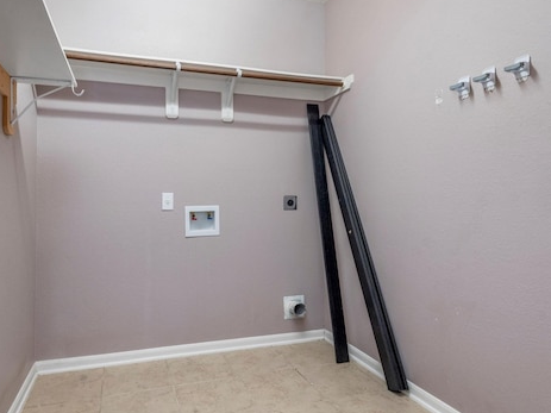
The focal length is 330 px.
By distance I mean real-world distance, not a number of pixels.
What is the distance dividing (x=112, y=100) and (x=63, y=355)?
1.63m

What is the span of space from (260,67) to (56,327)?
7.31 feet

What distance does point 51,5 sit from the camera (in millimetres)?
1866

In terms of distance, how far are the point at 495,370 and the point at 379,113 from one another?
139 cm

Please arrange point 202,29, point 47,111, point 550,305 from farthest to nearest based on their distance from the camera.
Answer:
1. point 202,29
2. point 47,111
3. point 550,305

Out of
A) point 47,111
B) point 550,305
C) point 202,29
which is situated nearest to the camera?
point 550,305

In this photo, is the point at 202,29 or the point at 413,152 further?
the point at 202,29

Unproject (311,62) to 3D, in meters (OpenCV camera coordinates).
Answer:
(0.26, -1.13, 2.62)

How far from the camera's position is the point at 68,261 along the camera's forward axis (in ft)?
6.32

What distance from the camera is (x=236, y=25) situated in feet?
7.71

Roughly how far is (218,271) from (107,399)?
0.97 m

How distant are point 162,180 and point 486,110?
69.6 inches

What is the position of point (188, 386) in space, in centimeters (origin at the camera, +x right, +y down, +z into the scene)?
(-50, 102, 186)

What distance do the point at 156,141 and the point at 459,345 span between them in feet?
6.59

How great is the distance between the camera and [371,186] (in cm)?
217

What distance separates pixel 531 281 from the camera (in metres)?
1.39

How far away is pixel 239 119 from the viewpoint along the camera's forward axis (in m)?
2.36

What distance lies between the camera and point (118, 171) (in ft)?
6.66

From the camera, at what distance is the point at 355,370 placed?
85.3 inches

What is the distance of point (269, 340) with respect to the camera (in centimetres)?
245

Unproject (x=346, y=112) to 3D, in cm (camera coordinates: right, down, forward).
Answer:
(48, -66, 237)

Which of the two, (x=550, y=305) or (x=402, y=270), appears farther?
(x=402, y=270)
